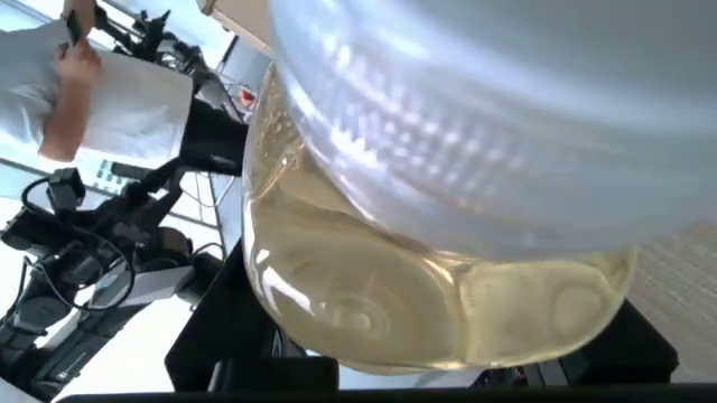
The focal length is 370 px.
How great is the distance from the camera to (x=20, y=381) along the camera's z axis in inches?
21.60

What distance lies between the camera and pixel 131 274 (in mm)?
517

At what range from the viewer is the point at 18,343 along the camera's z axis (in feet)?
1.721

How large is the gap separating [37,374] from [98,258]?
9.17 inches

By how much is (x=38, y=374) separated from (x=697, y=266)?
2.665 ft

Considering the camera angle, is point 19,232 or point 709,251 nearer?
point 709,251

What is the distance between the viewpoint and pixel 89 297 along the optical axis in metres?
0.542

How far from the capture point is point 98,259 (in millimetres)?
503

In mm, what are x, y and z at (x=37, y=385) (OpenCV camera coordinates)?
(-491, 287, 559)

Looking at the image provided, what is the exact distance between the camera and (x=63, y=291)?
505 millimetres

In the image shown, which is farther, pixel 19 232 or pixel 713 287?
pixel 19 232

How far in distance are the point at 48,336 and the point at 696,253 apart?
2.559 ft

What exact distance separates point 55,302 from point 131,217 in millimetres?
158

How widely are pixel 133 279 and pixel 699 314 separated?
2.007 feet

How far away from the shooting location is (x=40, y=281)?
497 millimetres

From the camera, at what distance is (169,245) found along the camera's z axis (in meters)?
0.560

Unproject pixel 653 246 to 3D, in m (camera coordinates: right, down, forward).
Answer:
(0.216, 0.034, 0.263)

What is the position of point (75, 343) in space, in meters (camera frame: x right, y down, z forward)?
(-0.430, 0.220, 0.555)

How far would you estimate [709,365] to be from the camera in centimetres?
22.5
